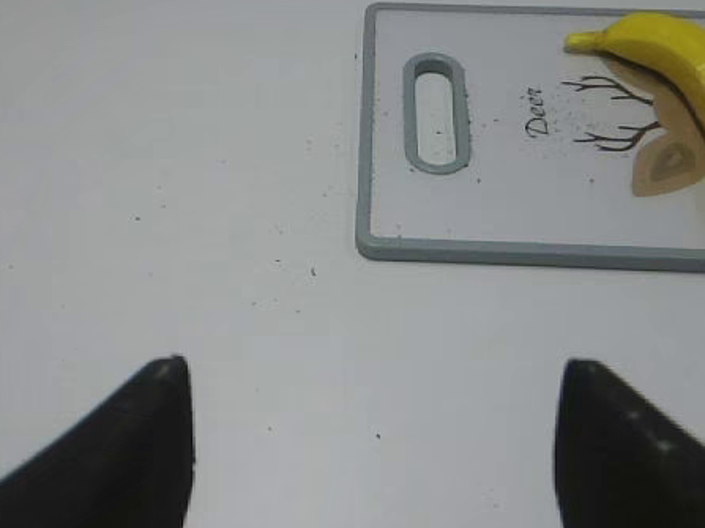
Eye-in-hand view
please estimate depth for the spot at 259,427
[a] 37 centimetres [b] 24 centimetres
Answer:
a
Give the depth of the spot at 532,270 relative to the camera.
[a] 42 centimetres [b] 121 centimetres [c] 72 centimetres
Answer:
a
What's the camera's distance to the spot at 313,70?
[a] 22 centimetres [b] 34 centimetres [c] 52 centimetres [d] 14 centimetres
Answer:
c
I'd like the distance from the camera to the spot at 130,55.
[a] 53 centimetres [b] 103 centimetres [c] 145 centimetres [d] 74 centimetres
Answer:
a
